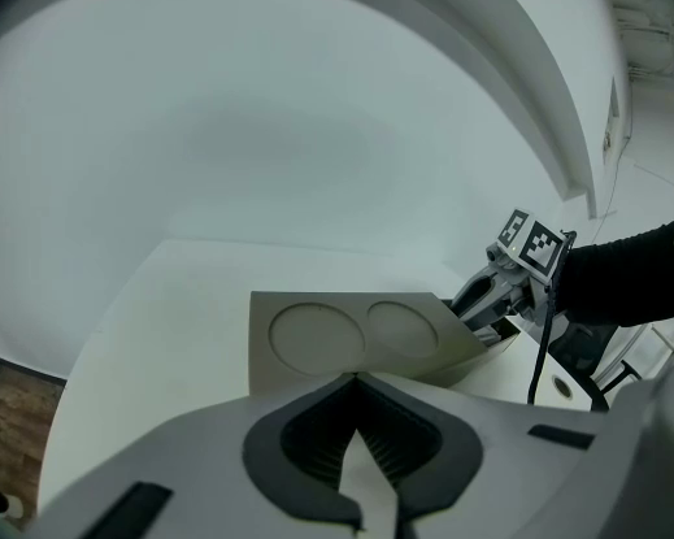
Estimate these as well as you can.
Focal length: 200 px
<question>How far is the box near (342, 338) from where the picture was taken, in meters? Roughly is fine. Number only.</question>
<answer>0.16</answer>
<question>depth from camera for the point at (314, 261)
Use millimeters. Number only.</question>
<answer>417</answer>
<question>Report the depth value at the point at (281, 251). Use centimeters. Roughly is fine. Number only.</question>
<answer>42</answer>
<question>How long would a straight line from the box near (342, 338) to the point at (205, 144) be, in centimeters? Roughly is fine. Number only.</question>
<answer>42</answer>
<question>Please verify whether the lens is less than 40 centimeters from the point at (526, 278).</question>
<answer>Yes.</answer>
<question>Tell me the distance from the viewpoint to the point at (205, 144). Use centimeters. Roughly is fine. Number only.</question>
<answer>30</answer>
